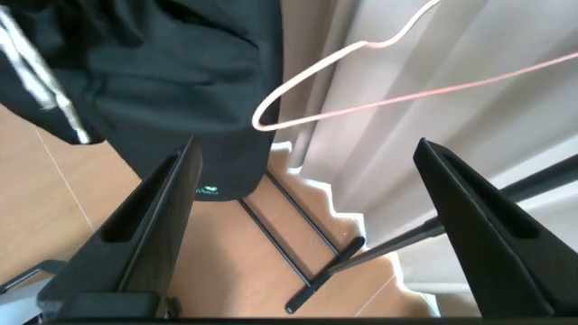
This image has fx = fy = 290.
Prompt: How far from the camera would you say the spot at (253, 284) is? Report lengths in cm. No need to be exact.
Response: 106 cm.

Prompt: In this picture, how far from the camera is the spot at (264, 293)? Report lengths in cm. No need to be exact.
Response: 106 cm.

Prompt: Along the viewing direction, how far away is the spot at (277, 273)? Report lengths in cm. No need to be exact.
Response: 109 cm.

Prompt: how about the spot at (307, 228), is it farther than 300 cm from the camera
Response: No.

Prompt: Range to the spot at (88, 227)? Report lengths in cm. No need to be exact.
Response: 107 cm.

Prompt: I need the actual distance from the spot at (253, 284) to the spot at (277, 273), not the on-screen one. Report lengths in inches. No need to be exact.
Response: 4 in.

